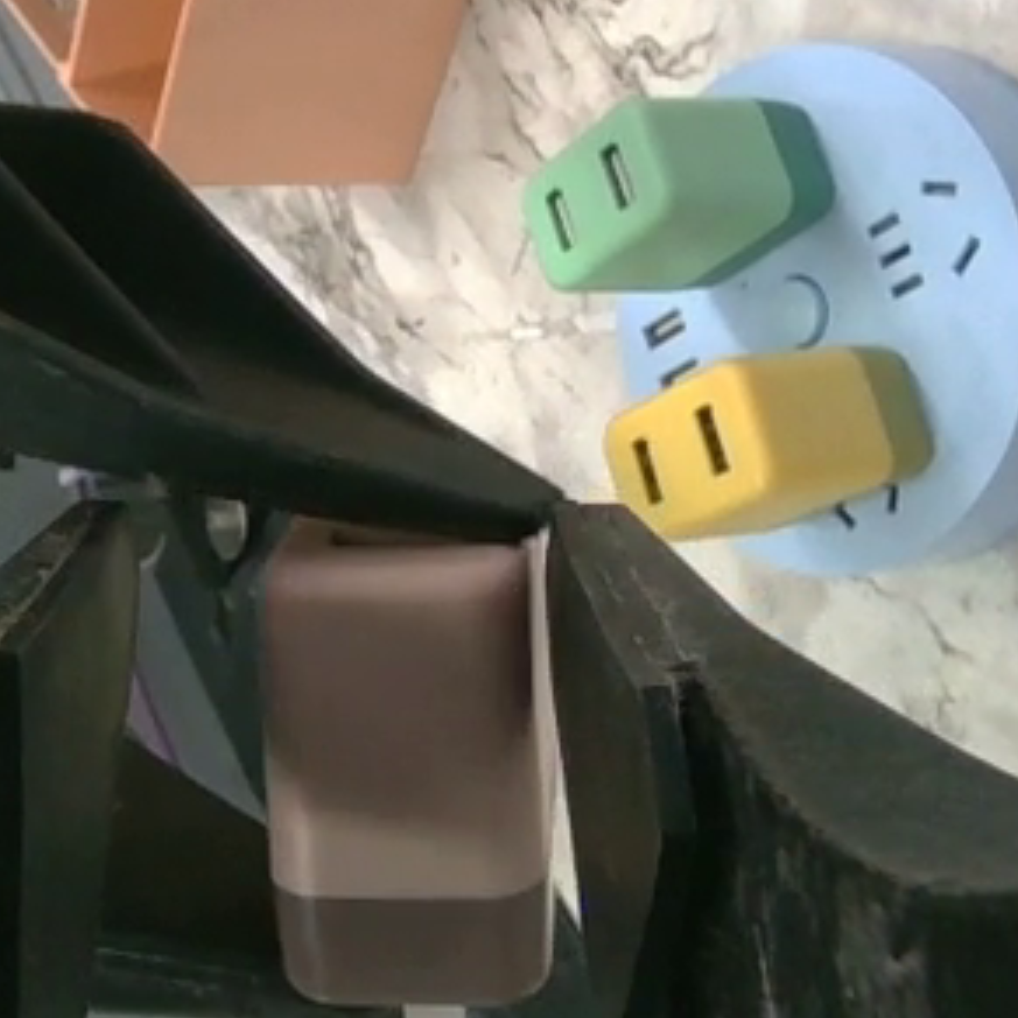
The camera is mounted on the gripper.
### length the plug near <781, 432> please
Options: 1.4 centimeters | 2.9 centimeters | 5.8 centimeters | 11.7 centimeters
5.8 centimeters

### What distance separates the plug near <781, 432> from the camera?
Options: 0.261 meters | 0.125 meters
0.261 meters

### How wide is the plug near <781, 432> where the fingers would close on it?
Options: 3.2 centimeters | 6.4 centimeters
3.2 centimeters

